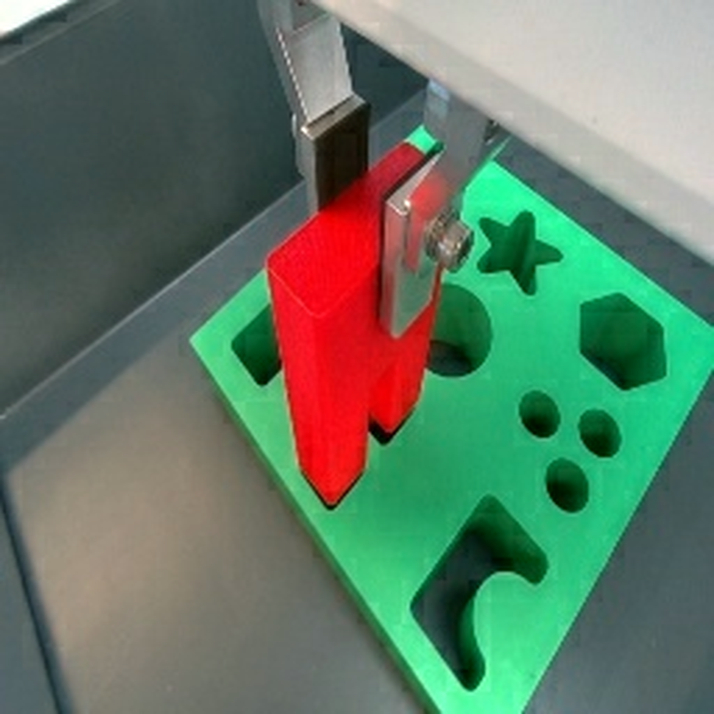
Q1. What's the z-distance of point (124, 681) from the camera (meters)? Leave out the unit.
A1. 0.239

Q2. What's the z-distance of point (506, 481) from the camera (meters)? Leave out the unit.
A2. 0.225

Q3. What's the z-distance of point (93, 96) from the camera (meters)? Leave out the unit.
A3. 0.276

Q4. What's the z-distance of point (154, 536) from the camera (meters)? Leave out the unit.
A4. 0.271

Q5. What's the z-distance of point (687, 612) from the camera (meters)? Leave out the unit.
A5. 0.242

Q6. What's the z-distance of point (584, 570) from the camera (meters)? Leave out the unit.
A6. 0.206

